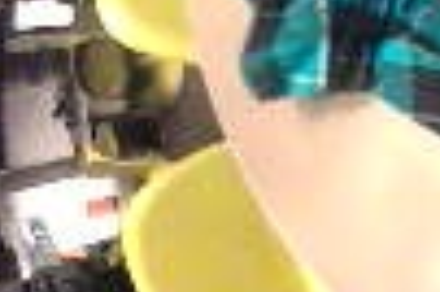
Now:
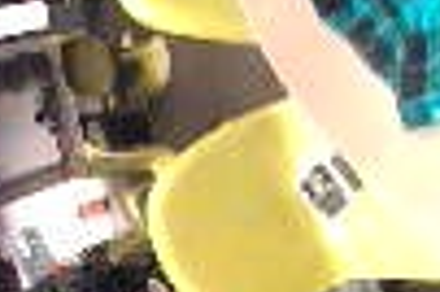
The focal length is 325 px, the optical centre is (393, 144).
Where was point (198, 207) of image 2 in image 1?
[173, 227]
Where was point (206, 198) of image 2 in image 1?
[181, 219]
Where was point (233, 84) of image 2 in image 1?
hidden
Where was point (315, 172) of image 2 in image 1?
hidden
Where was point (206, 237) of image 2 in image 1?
[178, 259]
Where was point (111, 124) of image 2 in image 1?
[121, 126]
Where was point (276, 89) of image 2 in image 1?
hidden
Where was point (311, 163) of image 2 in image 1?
hidden
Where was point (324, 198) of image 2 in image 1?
hidden
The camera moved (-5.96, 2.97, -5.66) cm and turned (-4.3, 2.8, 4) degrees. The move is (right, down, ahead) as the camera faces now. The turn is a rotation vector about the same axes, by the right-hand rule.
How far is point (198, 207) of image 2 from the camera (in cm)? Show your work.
Match in image 1: (173, 227)
Lens distortion: too large to triangulate
Estimated depth ≈ 66.0 cm
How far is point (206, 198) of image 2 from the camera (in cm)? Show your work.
Match in image 1: (181, 219)
Lens distortion: too large to triangulate
Estimated depth ≈ 67.7 cm
